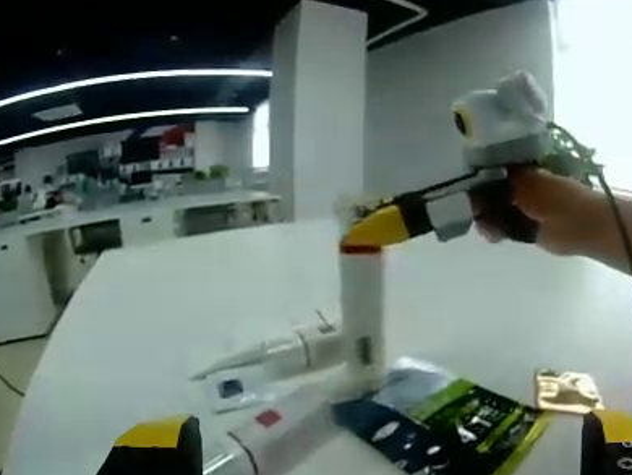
Of the spot at <224, 438> and the spot at <428, 224>, the one with the larger depth is the spot at <428, 224>.
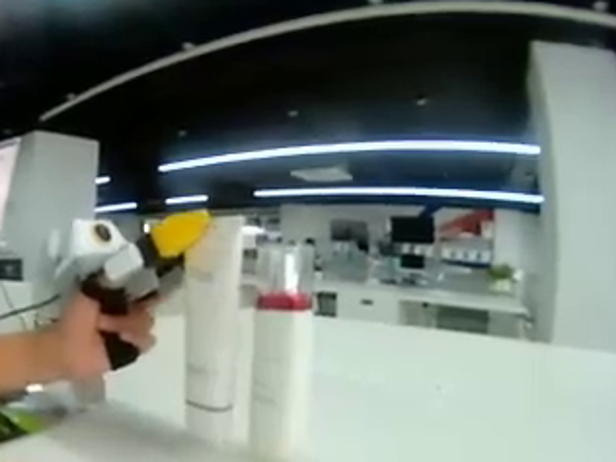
Of the spot at <168, 170> and the spot at <18, 396>, the one with the larger depth is the spot at <168, 170>.
